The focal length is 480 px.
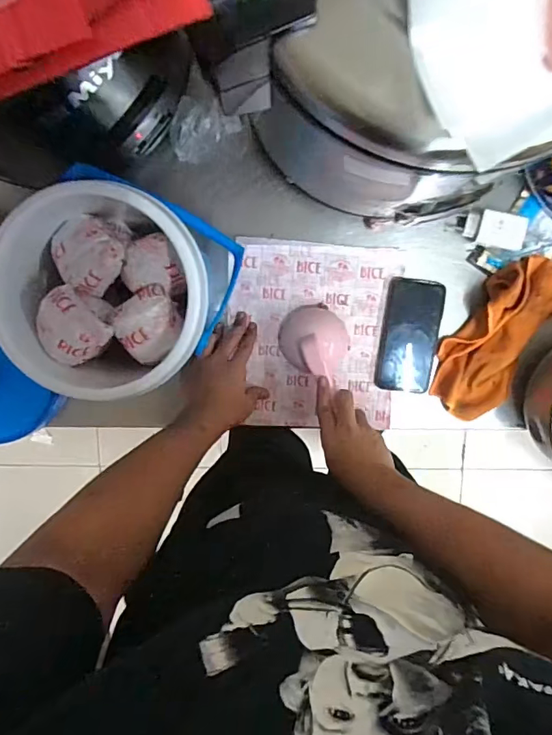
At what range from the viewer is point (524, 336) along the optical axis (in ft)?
2.189

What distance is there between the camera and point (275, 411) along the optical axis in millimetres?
736

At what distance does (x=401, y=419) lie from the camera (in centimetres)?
154.7

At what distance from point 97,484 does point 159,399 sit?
1.771 ft

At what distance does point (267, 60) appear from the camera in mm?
348

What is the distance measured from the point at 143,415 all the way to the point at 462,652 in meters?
0.808

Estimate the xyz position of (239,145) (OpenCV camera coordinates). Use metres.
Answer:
(-0.049, -0.299, 0.647)

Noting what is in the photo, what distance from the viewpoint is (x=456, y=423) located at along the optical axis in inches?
59.95

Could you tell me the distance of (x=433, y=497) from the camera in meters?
0.536

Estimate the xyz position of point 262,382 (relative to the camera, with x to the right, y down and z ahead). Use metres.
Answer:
(-0.020, 0.023, 0.736)

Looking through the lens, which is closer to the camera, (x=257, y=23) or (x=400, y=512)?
(x=257, y=23)

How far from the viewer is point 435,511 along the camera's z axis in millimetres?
526

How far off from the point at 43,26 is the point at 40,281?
0.334m

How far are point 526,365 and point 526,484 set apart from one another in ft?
3.607

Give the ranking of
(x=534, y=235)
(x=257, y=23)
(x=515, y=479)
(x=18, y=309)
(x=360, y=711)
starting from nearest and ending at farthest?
(x=360, y=711) → (x=257, y=23) → (x=18, y=309) → (x=534, y=235) → (x=515, y=479)

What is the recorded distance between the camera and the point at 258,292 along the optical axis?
2.321 feet

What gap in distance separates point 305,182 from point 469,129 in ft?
1.125

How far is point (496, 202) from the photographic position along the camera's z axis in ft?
2.280

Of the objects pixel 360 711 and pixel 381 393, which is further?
pixel 381 393

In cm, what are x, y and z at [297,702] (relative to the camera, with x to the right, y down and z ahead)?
(1.0, 16.3, 23.4)

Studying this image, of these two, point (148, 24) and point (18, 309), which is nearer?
point (148, 24)

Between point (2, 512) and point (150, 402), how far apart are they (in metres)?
1.018

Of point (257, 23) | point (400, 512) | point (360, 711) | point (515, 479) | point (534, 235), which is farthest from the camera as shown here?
point (515, 479)
